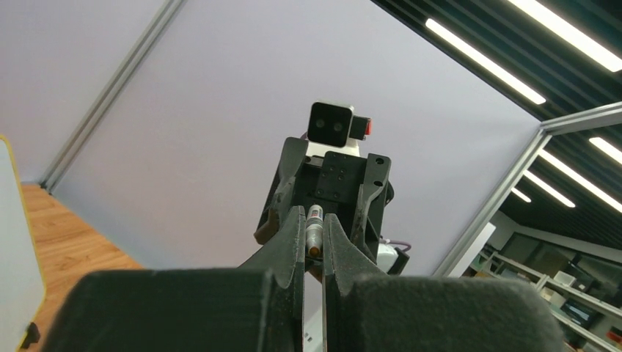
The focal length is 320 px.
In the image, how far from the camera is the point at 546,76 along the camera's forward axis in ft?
7.951

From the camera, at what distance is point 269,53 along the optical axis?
87.0 cm

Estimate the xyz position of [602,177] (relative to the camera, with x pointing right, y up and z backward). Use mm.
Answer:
(2961, 23, -3238)

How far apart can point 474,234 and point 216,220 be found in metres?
0.697

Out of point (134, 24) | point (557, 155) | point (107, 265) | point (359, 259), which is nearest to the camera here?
point (359, 259)

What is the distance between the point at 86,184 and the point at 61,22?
0.428 metres

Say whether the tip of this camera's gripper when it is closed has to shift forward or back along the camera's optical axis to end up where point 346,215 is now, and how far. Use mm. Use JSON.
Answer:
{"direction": "forward", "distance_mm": 122}

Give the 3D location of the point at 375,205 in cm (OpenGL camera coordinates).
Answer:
(4.9, -2.2, -26.2)

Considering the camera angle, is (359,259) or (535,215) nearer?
(359,259)

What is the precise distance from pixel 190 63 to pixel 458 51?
8.827ft

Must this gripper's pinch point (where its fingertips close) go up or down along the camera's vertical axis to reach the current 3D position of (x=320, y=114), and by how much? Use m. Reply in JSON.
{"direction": "up", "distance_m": 0.083}

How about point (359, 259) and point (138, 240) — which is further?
point (138, 240)

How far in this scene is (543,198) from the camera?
428.1 cm

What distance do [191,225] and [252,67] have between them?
470mm

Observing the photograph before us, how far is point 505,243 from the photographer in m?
5.178

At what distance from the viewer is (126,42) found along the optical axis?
2.770ft

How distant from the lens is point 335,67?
0.862 m

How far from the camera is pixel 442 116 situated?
2.787 feet

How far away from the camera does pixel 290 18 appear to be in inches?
34.17

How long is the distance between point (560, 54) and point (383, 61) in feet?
6.898

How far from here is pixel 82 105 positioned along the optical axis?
0.842 metres

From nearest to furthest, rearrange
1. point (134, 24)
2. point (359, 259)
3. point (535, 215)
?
point (359, 259) < point (134, 24) < point (535, 215)

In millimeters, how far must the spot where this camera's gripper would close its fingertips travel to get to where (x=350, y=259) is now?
63

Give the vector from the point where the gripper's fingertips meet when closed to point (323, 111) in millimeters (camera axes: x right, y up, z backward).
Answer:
(8, 85, -161)

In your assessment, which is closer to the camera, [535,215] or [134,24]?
[134,24]

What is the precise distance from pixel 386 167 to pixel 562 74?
2.802 metres

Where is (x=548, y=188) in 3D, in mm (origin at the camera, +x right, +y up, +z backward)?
(2909, -110, -3931)
